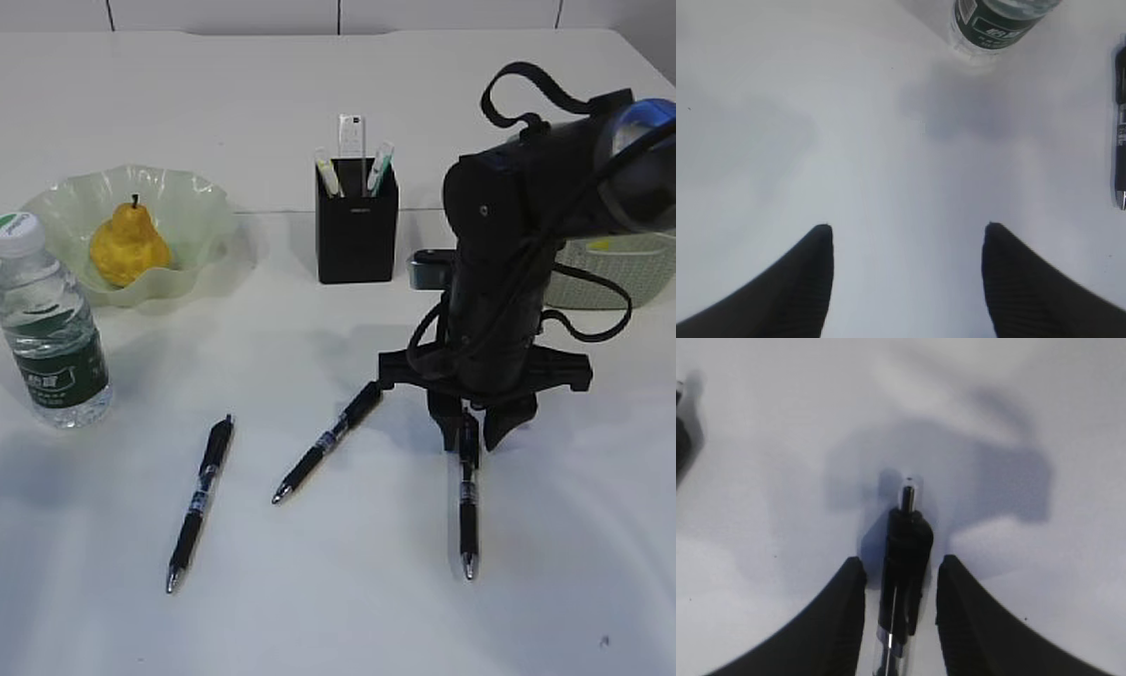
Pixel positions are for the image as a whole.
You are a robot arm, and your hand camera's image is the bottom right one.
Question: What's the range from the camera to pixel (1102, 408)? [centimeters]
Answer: Approximately 11 centimeters.

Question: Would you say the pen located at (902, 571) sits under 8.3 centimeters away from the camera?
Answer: nope

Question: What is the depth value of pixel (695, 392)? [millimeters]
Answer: Roughly 108 millimeters.

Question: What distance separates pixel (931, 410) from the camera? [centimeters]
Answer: It's 11 centimeters away.

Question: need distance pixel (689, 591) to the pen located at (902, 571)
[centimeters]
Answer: Estimated: 8 centimeters.

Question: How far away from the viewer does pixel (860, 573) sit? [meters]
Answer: Roughly 0.10 meters from the viewpoint.

